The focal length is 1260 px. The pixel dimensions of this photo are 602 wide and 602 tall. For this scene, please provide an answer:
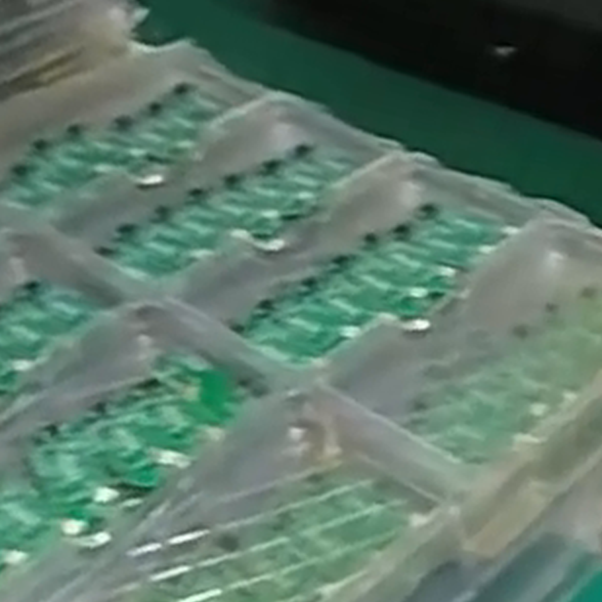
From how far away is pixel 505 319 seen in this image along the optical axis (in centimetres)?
58.3

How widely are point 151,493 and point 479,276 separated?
0.193 metres

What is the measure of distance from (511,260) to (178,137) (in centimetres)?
22.5

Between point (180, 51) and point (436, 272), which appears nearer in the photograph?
point (436, 272)

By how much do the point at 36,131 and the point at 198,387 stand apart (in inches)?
10.00

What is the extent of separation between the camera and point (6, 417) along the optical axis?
0.534m

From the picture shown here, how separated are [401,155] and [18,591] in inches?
12.69

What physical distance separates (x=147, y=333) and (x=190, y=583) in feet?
0.473

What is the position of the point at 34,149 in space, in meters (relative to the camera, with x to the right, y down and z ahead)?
(-0.144, -0.081, 0.714)

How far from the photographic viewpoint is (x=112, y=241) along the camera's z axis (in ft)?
2.085

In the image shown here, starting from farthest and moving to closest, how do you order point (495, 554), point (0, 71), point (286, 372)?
point (0, 71), point (286, 372), point (495, 554)

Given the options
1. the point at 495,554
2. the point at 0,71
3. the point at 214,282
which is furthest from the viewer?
the point at 0,71

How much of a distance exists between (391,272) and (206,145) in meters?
0.157

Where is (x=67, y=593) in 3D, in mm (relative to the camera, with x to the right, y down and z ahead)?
(-83, 105, 456)

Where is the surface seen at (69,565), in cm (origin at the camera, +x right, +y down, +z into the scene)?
(-8.4, 9.7, 46.5)

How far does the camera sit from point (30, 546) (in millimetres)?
471

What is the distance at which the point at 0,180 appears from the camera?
68.6cm

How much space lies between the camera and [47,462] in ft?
1.674

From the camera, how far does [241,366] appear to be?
54.6cm

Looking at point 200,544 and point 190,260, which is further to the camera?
point 190,260

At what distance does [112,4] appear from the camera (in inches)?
35.25

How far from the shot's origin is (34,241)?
2.072ft

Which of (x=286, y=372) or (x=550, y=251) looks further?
(x=550, y=251)
